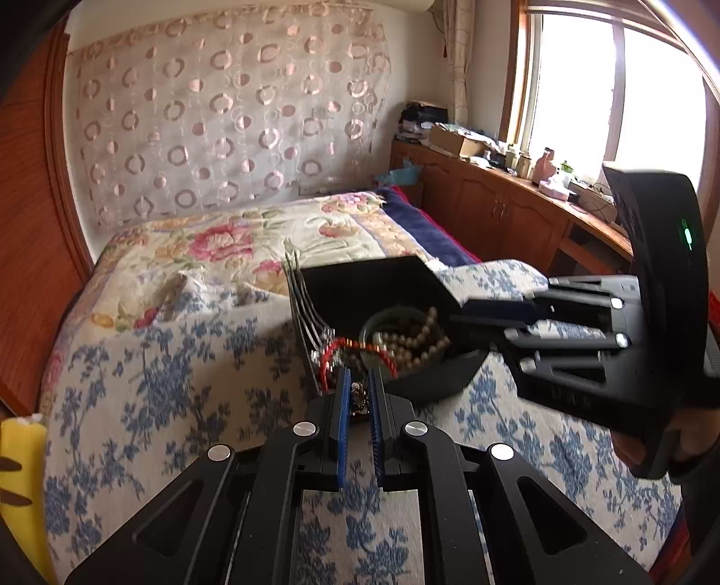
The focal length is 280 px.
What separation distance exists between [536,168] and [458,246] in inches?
32.81

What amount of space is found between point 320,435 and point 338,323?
0.188m

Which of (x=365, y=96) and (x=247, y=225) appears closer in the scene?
(x=247, y=225)

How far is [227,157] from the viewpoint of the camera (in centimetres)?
151.4

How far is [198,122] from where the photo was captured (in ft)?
4.130

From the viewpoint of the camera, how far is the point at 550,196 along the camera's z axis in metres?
1.047

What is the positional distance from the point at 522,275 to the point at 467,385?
0.826 feet

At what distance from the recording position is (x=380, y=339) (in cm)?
22.6

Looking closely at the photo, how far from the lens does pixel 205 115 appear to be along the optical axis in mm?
1250

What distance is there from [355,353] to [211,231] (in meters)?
1.061

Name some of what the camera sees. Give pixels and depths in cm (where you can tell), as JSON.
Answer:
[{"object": "small dark earring", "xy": [357, 400]}, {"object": "wooden cabinet", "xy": [517, 216], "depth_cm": 120.0}, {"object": "black jewelry box", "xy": [360, 288], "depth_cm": 25.8}, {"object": "green bangle", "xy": [382, 319]}]

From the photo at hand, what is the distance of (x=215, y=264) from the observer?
2.733ft

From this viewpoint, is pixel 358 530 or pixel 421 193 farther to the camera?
pixel 421 193

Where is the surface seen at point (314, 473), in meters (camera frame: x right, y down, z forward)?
(-0.012, 0.043, 0.062)

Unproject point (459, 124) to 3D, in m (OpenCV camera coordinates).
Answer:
(0.741, -1.345, 1.631)

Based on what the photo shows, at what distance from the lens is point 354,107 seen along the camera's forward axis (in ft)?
5.331

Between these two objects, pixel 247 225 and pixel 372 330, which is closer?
pixel 372 330

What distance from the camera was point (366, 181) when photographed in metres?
2.031
